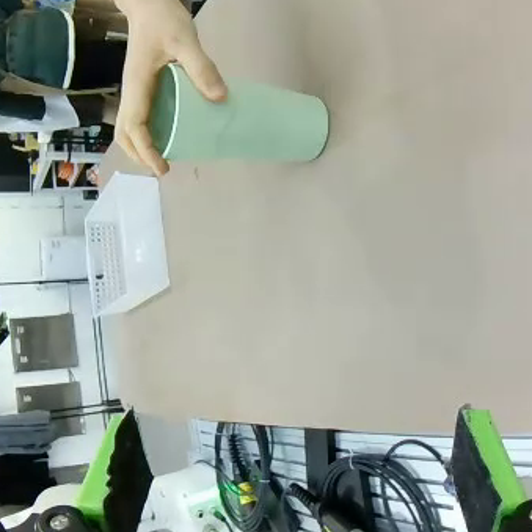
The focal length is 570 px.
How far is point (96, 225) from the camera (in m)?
1.129
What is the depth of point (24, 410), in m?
3.865
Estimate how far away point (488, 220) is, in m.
0.390
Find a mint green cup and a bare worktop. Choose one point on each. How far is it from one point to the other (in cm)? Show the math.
Mint green cup: at (250, 121), depth ≈ 47.9 cm
Bare worktop: at (448, 204), depth ≈ 42.1 cm
Difference in the image plane ≈ 17.3 cm
Depth difference = 47.9 - 42.1 = 5.8 cm
Total distance = sqrt(difference in the image plane^2 + depth difference^2) = sqrt(17.3^2 + 5.8^2) = 18.2 cm
